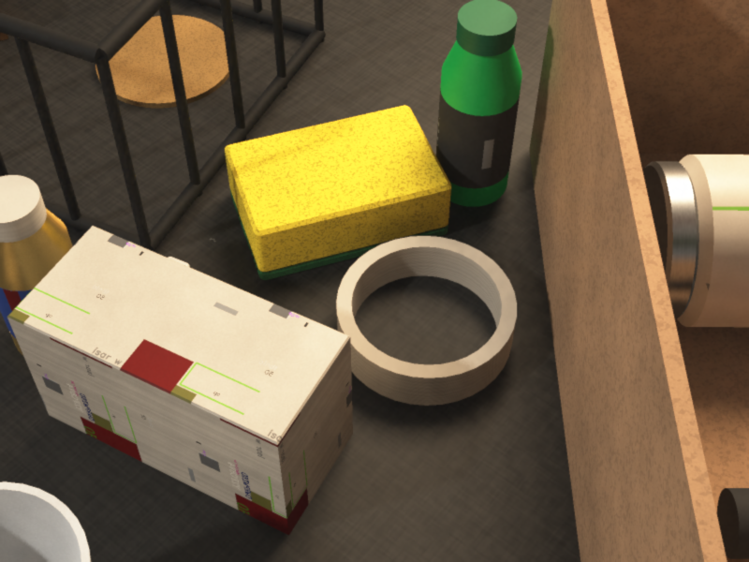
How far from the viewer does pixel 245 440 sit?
443 millimetres

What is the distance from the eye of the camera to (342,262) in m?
0.60

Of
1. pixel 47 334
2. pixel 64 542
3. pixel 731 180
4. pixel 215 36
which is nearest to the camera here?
pixel 64 542

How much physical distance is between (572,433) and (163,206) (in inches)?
10.59

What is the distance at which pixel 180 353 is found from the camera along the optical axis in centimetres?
45.9

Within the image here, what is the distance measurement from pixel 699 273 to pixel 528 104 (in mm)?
208

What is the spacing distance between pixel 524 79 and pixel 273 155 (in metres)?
0.19

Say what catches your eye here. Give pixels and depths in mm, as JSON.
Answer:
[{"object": "coaster", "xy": [151, 66], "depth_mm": 696}]

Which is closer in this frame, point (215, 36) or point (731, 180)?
point (731, 180)

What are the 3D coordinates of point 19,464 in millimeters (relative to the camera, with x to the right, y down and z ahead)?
(-169, 87, 517)

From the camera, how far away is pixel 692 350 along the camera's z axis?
557 mm

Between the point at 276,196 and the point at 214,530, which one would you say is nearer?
the point at 214,530

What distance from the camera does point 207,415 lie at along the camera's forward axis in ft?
1.46

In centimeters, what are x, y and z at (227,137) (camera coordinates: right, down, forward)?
(-8.8, -8.6, 64.7)

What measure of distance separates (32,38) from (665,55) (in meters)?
0.33

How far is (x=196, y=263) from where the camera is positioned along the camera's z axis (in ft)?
1.96

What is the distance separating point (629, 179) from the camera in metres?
0.40

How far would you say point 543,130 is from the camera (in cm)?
60.0
